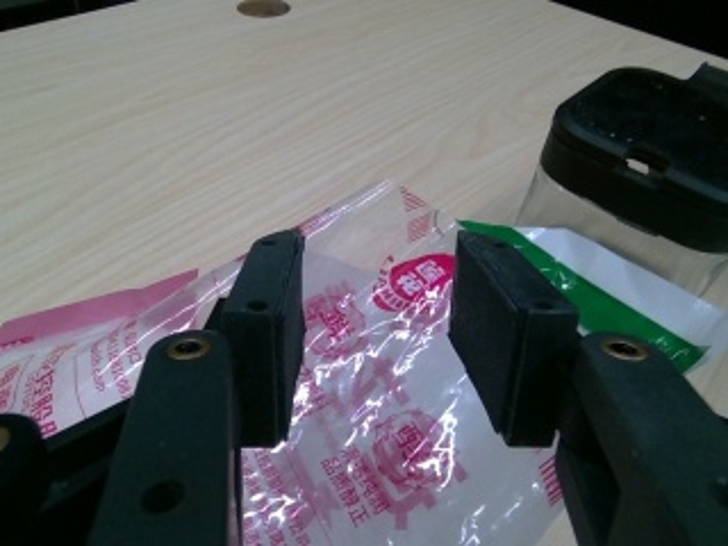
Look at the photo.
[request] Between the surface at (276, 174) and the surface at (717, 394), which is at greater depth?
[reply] the surface at (276, 174)
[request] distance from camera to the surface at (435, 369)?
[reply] 14.7cm
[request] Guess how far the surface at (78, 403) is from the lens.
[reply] 13.1cm
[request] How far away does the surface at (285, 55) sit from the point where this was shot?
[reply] 39.0cm
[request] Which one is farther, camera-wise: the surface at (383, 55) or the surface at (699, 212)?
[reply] the surface at (383, 55)
